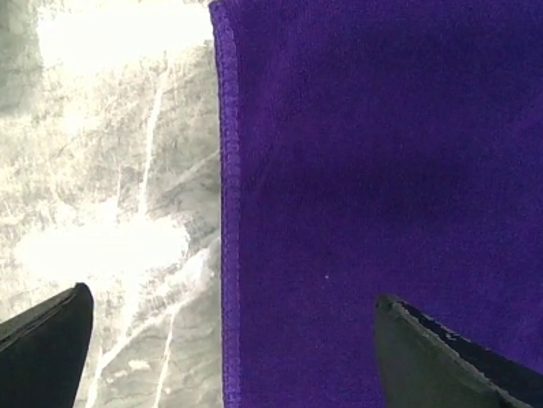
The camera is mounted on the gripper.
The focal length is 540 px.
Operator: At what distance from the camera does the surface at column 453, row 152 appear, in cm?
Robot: 21.3
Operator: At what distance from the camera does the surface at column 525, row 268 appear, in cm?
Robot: 22.6
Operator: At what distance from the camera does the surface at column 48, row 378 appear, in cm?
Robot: 11.4
